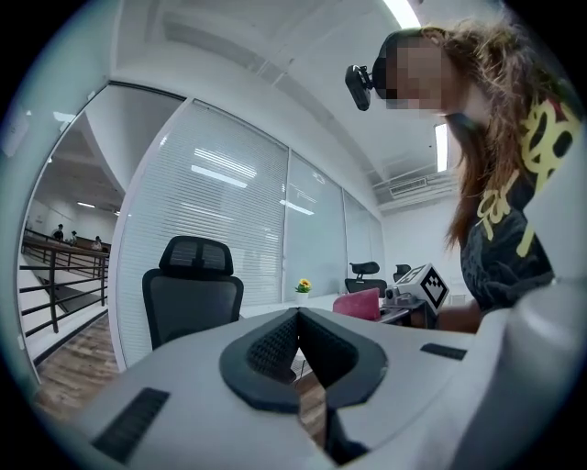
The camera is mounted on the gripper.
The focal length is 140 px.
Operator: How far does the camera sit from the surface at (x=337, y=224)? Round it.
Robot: About 183 centimeters.
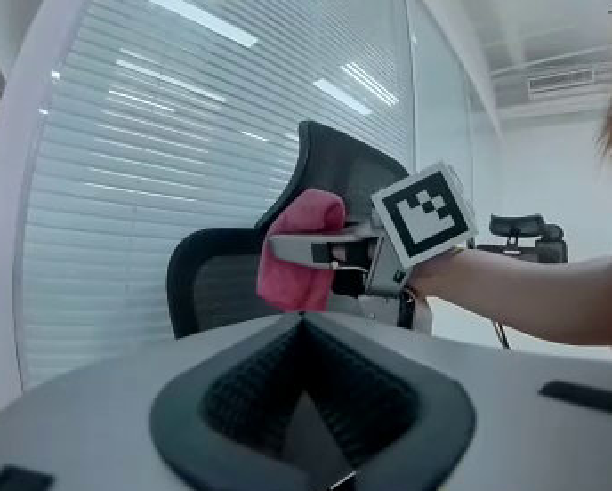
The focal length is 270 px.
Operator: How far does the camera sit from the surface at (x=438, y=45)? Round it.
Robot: About 127 centimeters.
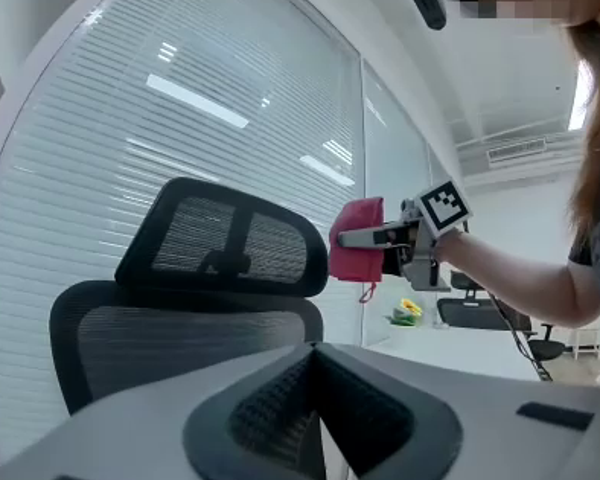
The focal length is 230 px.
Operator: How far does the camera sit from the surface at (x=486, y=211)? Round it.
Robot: About 313 centimeters.
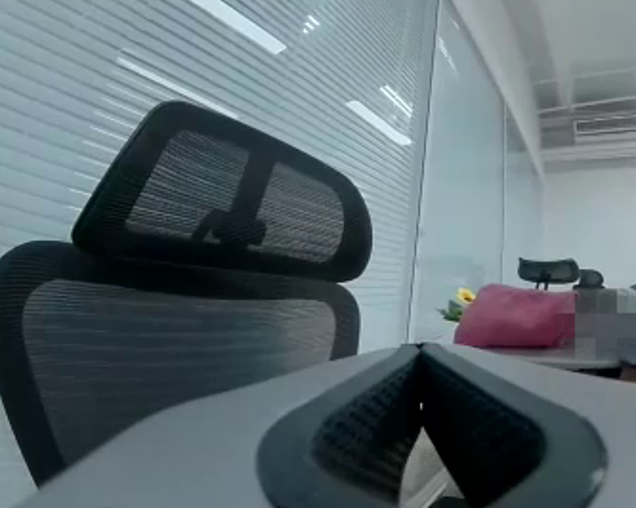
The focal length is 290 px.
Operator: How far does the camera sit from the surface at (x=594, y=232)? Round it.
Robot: About 257 centimeters.
